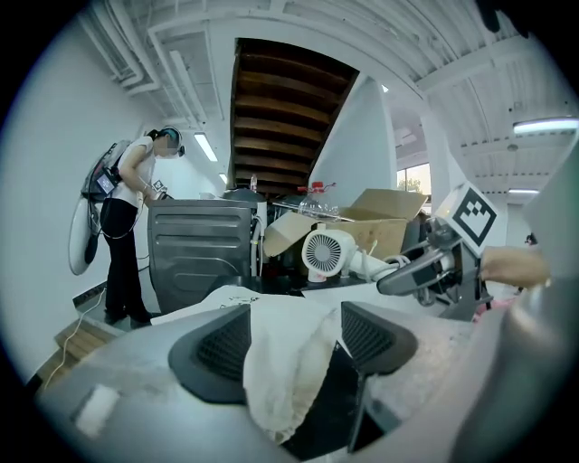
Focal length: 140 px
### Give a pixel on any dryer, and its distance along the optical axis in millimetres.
(325, 253), 208 mm

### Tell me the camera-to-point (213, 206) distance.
538 mm

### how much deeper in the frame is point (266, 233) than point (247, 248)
183 mm

